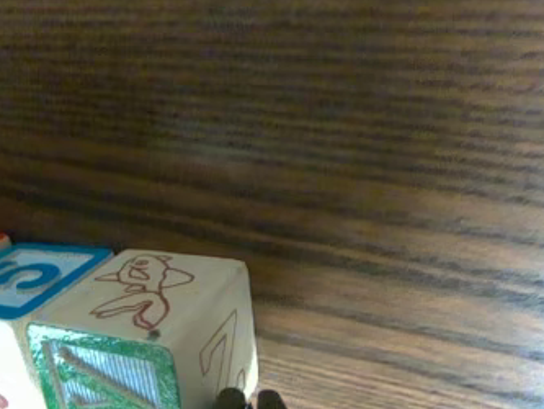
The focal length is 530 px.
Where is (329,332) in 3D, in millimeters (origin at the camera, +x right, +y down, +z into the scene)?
(11, 25, 104)

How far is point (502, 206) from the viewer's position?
8.5 cm

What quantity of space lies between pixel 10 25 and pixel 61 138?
0.024m

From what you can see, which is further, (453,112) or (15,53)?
(15,53)

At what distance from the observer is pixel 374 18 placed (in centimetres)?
8.2

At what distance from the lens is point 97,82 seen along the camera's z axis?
0.337 feet

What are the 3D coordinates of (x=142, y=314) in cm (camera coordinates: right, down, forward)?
(-2.2, 1.9, 8.8)

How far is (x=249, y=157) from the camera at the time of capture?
3.82 inches

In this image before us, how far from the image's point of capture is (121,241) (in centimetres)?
11.4

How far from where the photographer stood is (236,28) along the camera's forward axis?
0.090 m

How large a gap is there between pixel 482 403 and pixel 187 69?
3.20 inches

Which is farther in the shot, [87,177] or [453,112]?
[87,177]

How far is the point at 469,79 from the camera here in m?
0.081

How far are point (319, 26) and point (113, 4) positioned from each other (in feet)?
0.127

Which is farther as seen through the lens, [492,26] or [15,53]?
[15,53]

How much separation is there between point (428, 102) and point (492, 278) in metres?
0.031

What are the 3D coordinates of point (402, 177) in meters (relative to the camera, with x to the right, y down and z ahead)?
(0.021, -0.004, 0.089)

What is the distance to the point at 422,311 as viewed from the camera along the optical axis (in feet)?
0.314

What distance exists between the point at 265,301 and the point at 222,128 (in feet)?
0.117

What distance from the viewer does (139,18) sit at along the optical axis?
9.5 centimetres

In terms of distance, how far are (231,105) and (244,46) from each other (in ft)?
0.034
